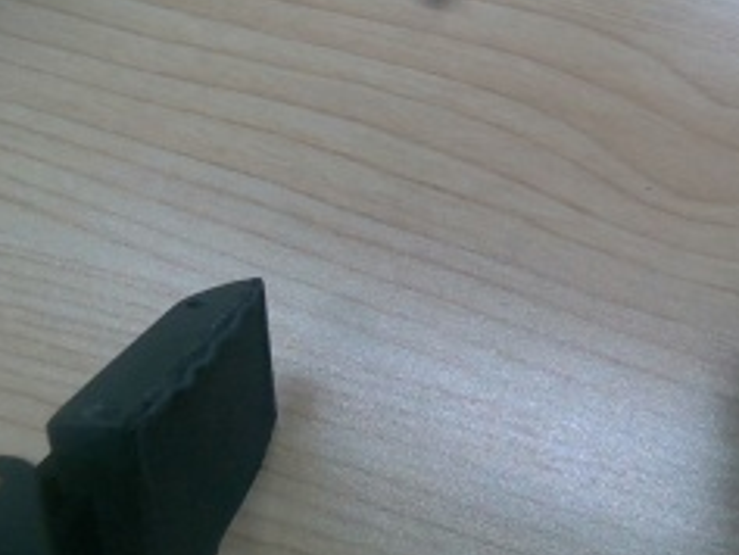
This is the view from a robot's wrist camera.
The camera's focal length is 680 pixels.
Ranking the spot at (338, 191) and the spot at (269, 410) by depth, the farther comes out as the spot at (338, 191).
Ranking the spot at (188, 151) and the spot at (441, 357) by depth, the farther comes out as the spot at (188, 151).
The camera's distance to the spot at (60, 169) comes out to 13.7 centimetres.
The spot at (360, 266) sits 11.8 centimetres from the camera.
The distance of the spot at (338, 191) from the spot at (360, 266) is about 1.7 centimetres.
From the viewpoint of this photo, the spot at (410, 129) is 13.1 centimetres away.
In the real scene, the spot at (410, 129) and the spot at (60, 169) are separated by 6.6 centimetres, point to point.
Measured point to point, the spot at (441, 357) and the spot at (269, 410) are 2.8 centimetres apart.
